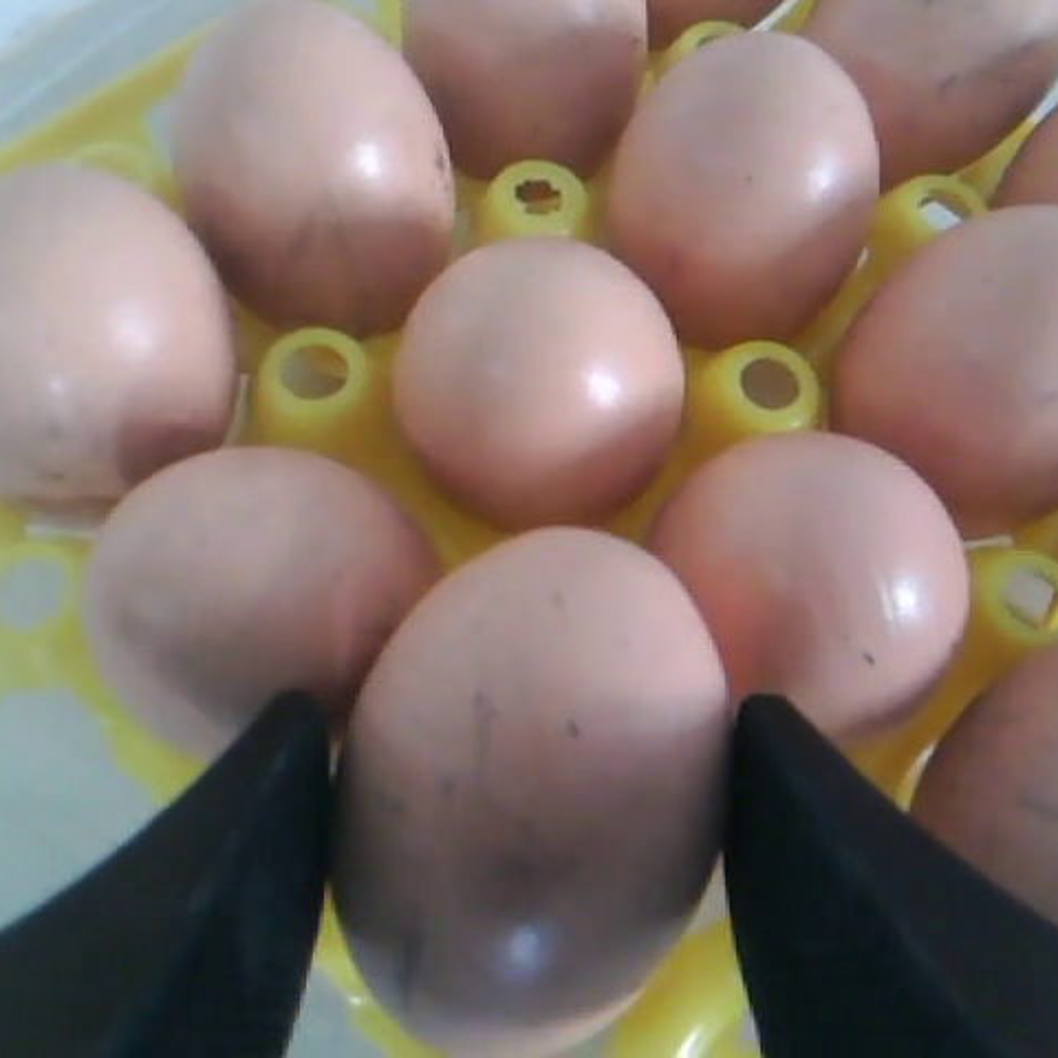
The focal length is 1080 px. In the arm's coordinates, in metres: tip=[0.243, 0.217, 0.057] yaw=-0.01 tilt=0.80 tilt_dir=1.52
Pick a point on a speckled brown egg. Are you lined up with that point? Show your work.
Speckled brown egg: pixel (532, 794)
Spot straight below the gripper: (530, 771)
Gap right in the picture ≈ -0.001 m
Gap up in the picture ≈ -0.006 m
Picture right, in the arm's axes = (cos(yaw), sin(yaw)) = (cos(-0.01), sin(-0.01)) = (1.000, -0.010)
Picture up, in the arm's axes = (-sin(yaw), cos(yaw)) = (0.010, 1.000)
Move = gap right * picture right + gap up * picture up = -0.001 * (1.000, -0.010) + (-0.006) * (0.010, 1.000) = (-0.001, -0.006) m
New position = tip + move = (0.243, 0.217) + (-0.001, -0.006) = (0.242, 0.211) m
Distance to move = sqrt((-0.001)^2 + (-0.006)^2) = 0.006 m
Lined up (within 0.02 m)? 0.006 < 0.02, so yes
